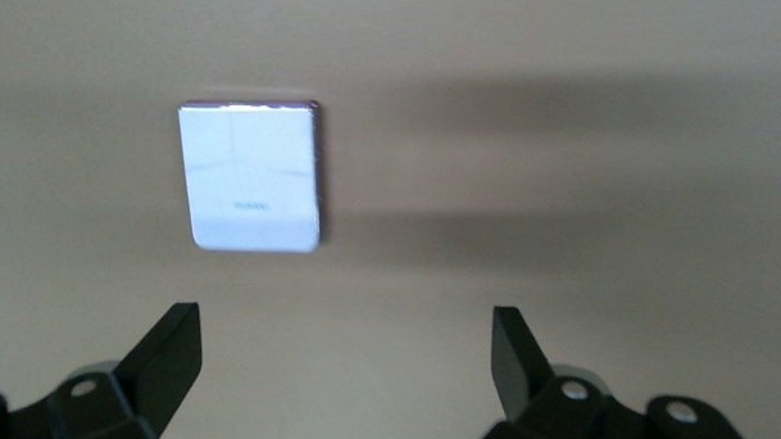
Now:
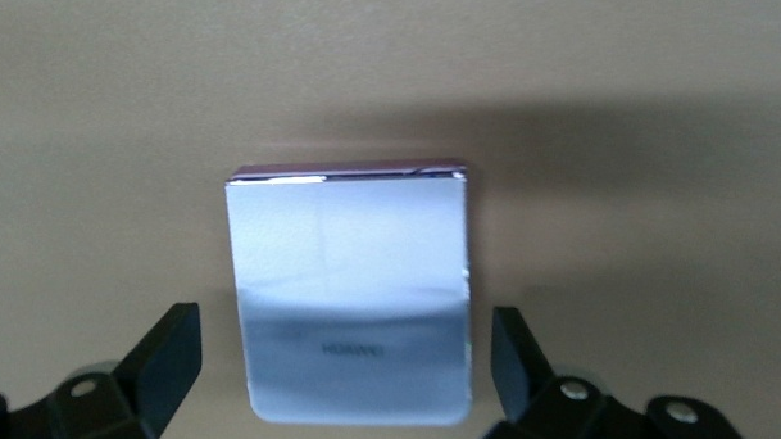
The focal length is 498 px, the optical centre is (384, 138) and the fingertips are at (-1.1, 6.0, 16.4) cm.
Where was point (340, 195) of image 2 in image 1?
[242, 119]
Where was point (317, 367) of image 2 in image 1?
[231, 215]
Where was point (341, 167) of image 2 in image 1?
[252, 103]
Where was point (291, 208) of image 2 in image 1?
[216, 125]
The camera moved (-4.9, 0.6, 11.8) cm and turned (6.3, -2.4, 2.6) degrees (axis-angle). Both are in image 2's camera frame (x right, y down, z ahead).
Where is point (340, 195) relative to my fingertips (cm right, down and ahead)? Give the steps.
Same point in image 1: (242, 119)
Lens distortion: small
Corrected for the turn = (242, 119) rotated by (-6.3, 2.4, -2.6) degrees = (265, 180)
Disparity in x = 265 - 340 = -75 px
Pixels from centre = 265 - 384 = -119 px
Depth = (focal length × move right - pixels from centre × move ahead) / disparity = (498 × (-4.9) - (-119) × 11.8) / (-75) = (-2440.2 - (-1404.2)) / (-75) = -1036 / (-75) = 13.8 cm
Right of the camera = (x - centre x) × depth / focal length = (340 - 384) × 13.8 / 498 = -1.2 cm
Down from the camera = (y - centre y) × depth / focal length = (195 - 138) × 13.8 / 498 = 1.6 cm
Offset = (right, down, depth) - fingertips = (-1.2, 1.6, 13.8) - (-1.1, 6.0, 16.4) = (-0.1, -4.4, -2.6) cm
Would the fingertips close on that exact spot? no
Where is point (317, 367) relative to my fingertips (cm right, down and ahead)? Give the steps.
Same point in image 1: (231, 215)
Lens distortion: small
Corrected for the turn = (231, 215) rotated by (-6.3, 2.4, -2.6) degrees = (255, 278)
Disparity in y = 278 - 367 = -89 px
Pixels from centre = 278 - 138 = 140 px
Depth = (focal length × move down - pixels from centre × move ahead) / disparity = (498 × 0.6 - 140 × 11.8) / (-89) = (298.8 - 1652) / (-89) = -1353.2 / (-89) = 15.2 cm
Right of the camera = (x - centre x) × depth / focal length = (317 - 384) × 15.2 / 498 = -2.0 cm
Down from the camera = (y - centre y) × depth / focal length = (367 - 138) × 15.2 / 498 = 7.0 cm
Offset = (right, down, depth) - fingertips = (-2.0, 7.0, 15.2) - (-1.1, 6.0, 16.4) = (-0.9, 1.0, -1.2) cm
Would the fingertips close on that exact spot? yes
